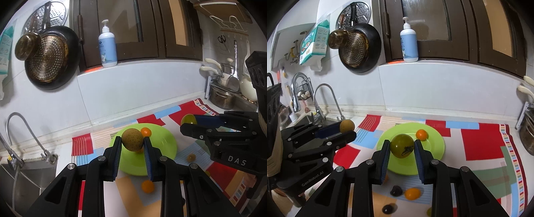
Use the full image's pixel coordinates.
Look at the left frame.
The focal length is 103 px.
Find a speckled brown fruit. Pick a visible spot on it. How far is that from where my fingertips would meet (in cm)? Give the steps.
Where the fingertips would meet: at (132, 140), depth ≈ 13.1 cm
Speckled brown fruit: at (132, 140), depth ≈ 10.9 cm
Forward = object depth − fingertip depth = 10.9 − 13.1 = -2.2 cm
Right of the fingertips ≈ 0.0 cm
Down from the fingertips ≈ -0.6 cm
Distance = √(forward² + right² + down²) = √((-2.2)² + 0.0² + (-0.6)²) = 2.3 cm
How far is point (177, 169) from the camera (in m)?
0.064
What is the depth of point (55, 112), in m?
0.315
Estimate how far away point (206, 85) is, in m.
0.561
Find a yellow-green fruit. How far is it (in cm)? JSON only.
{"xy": [188, 119], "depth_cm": 13.6}
